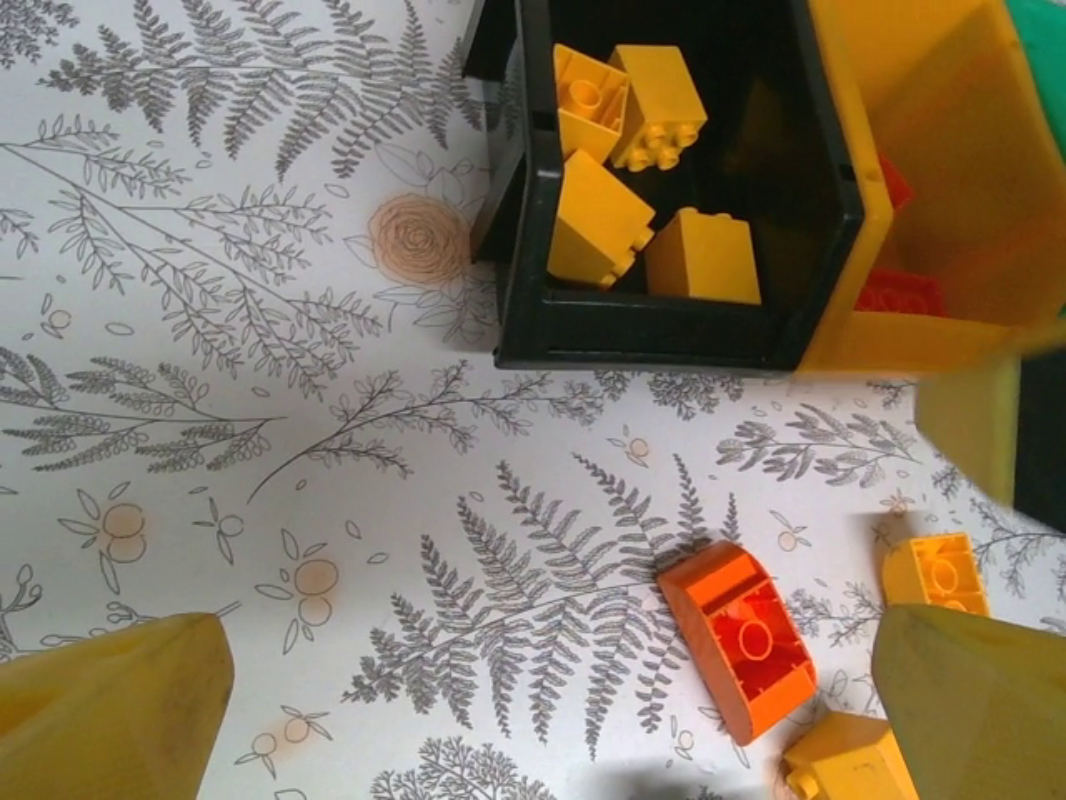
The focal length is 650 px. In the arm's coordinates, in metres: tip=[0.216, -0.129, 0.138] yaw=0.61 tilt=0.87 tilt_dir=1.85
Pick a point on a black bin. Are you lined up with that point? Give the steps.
Black bin: pixel (650, 345)
Spot straight below the gripper: (411, 641)
Error right in the image: about 0.073 m
Error up in the image: about 0.096 m
Image right, in the arm's axes = (cos(yaw), sin(yaw)) = (cos(0.61), sin(0.61)) = (0.820, 0.573)
Image up, in the arm's axes = (-sin(yaw), cos(yaw)) = (-0.573, 0.820)
Move = error right * image right + error up * image up = 0.073 * (0.820, 0.573) + 0.096 * (-0.573, 0.820) = (0.005, 0.121) m
Target = tip + move = (0.216, -0.129) + (0.005, 0.121) = (0.221, -0.008) m
Length of the move = sqrt(0.005^2 + 0.121^2) = 0.121 m
Lined up (within 0.02 m)? 0.121 >= 0.02, so no
